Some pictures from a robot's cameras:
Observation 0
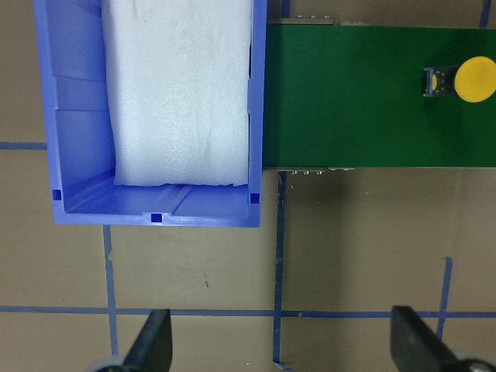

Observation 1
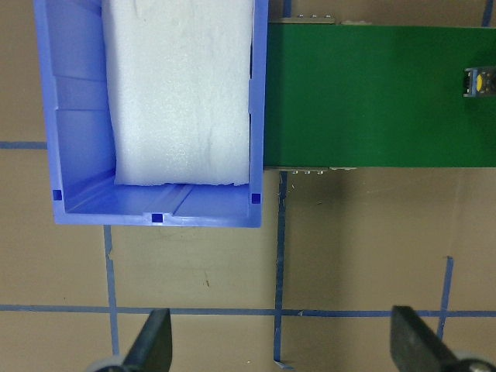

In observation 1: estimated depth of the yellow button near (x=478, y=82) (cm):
37.5
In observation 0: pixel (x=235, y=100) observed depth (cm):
42.7
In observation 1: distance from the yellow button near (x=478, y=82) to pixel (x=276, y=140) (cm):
21.9
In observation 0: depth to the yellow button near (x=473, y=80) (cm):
31.1
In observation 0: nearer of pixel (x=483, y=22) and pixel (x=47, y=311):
pixel (x=483, y=22)
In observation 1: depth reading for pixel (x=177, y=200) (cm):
39.2
